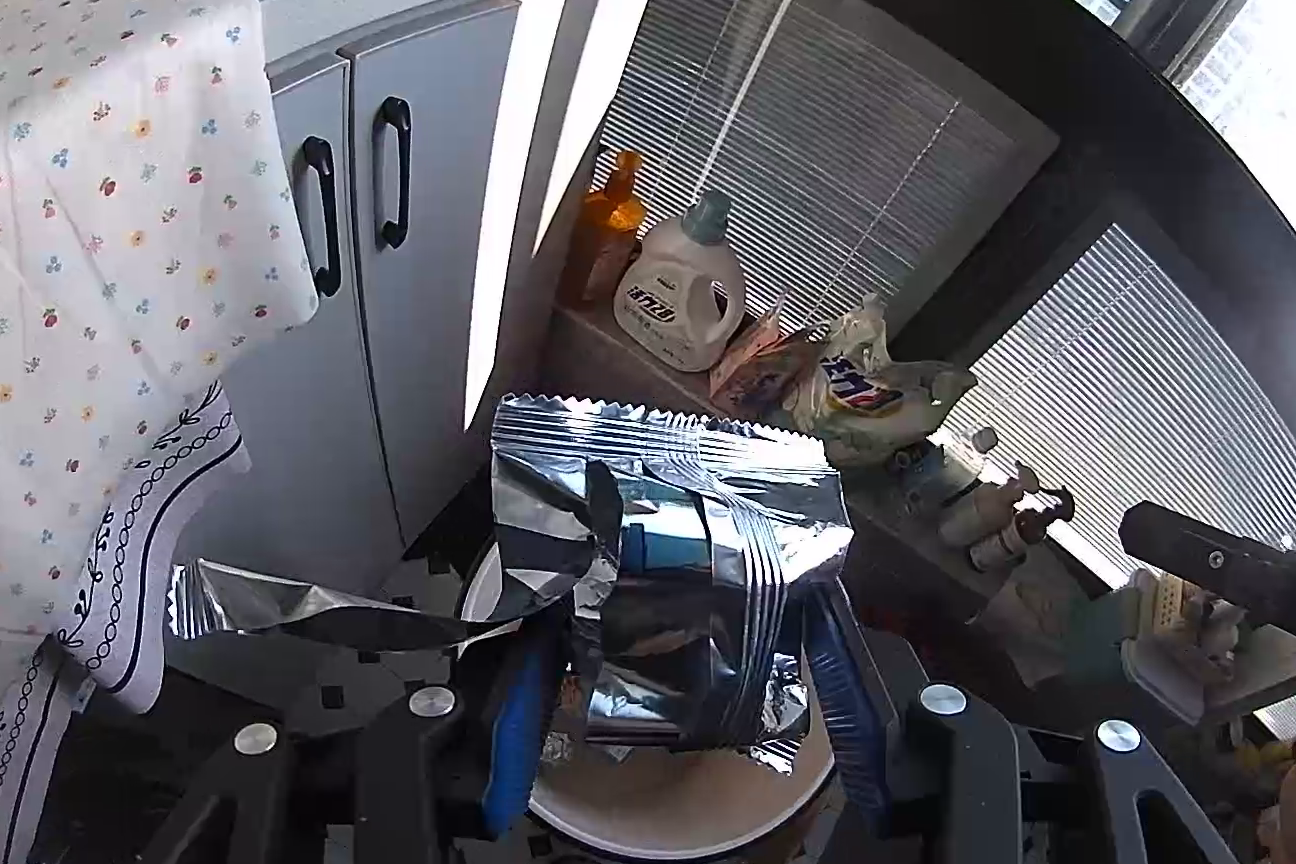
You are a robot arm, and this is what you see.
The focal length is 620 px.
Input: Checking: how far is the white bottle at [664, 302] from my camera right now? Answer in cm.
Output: 77.7
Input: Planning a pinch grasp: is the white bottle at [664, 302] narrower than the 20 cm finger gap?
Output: yes
